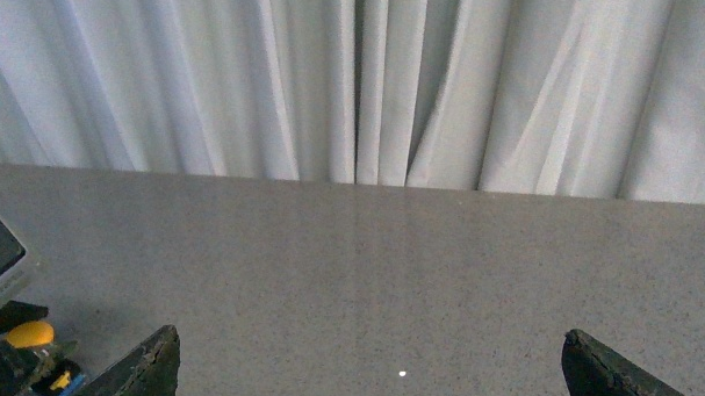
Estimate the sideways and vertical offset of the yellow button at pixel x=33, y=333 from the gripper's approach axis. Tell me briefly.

Move 8.7 in left and 6.0 in down.

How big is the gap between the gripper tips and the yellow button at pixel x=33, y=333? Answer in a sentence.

The straight-line distance between the gripper tips and the yellow button at pixel x=33, y=333 is 12.5 in.

